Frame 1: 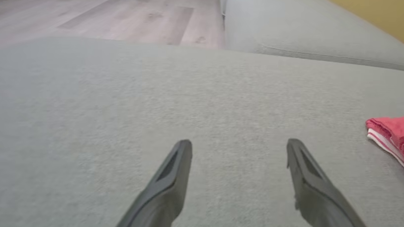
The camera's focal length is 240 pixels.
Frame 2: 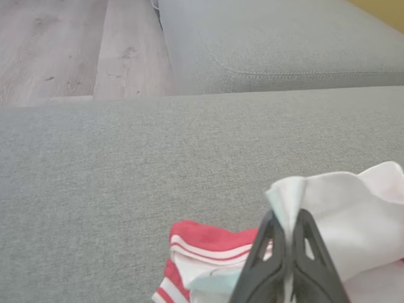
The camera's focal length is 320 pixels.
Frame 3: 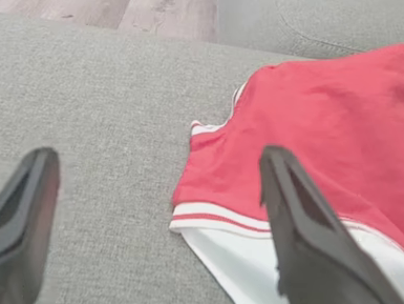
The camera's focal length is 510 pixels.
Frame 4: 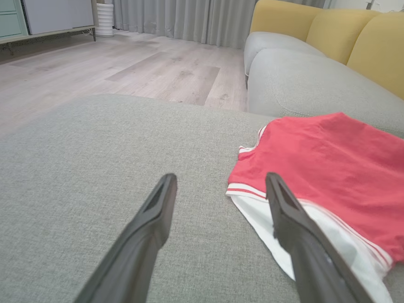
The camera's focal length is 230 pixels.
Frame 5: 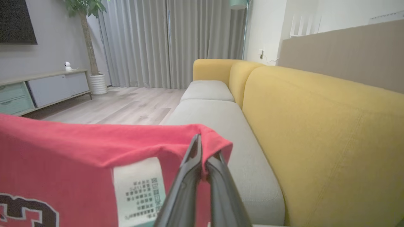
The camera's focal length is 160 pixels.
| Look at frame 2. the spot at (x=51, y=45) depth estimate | 1555 mm |
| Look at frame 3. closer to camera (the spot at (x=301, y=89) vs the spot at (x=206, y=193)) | the spot at (x=206, y=193) |
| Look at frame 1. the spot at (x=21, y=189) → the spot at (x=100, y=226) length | 66 mm |
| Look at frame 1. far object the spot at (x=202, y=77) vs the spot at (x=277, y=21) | the spot at (x=277, y=21) |
